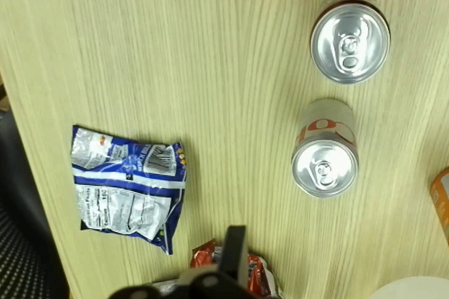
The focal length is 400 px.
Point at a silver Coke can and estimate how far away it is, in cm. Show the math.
Location: (324, 158)
Edges: (295, 148), (356, 148)
Size in the image = 356 - 295 = 61 px
Actual size ≈ 4.9 cm
Depth = focal length · actual size / size in the image = 400 · 4.9 / 61 = 32.1 cm
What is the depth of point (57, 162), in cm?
48.8
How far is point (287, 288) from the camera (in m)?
0.55
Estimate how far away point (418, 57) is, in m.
0.37
